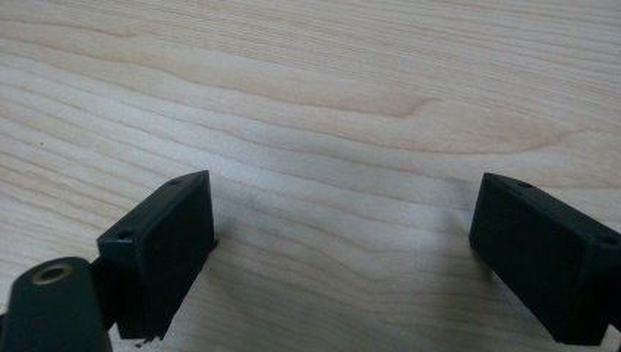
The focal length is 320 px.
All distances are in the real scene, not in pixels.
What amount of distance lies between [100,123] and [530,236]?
0.143 metres

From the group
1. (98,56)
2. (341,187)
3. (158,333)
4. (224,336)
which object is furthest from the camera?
(98,56)

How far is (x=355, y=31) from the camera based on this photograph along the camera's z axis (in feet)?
0.476

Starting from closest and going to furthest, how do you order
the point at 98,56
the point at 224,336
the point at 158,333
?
the point at 158,333
the point at 224,336
the point at 98,56

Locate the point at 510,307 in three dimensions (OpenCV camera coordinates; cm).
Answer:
(5.8, 3.8, 9.1)

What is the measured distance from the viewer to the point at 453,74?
0.132m

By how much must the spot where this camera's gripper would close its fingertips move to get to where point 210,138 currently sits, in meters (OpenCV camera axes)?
(-0.046, -0.020, 0.006)

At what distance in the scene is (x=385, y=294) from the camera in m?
0.093

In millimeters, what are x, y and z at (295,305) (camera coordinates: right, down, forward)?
(-4, 38, 92)

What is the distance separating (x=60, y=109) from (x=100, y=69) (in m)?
0.023

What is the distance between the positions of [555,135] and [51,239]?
0.179 m

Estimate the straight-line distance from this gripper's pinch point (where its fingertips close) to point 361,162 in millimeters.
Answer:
15

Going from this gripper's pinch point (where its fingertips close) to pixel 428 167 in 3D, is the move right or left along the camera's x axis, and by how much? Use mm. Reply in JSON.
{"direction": "right", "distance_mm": 33}

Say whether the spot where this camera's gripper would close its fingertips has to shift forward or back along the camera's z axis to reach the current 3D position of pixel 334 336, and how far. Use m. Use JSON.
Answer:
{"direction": "back", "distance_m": 0.024}

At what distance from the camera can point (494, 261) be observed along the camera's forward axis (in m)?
0.081

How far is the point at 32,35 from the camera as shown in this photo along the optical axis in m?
0.145

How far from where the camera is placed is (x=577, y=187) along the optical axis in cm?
10.9

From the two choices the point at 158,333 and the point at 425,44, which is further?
the point at 425,44

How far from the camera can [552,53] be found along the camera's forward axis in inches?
5.41

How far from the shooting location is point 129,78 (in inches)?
5.23

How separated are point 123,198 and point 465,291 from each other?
0.113 meters

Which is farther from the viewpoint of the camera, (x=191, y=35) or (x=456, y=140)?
(x=191, y=35)

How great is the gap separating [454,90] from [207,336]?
0.125 meters

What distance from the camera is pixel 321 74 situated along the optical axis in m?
0.133

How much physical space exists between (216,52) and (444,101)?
99mm

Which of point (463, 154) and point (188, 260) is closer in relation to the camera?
point (188, 260)

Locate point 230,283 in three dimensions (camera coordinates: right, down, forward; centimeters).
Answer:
(-2.4, 3.2, 9.5)
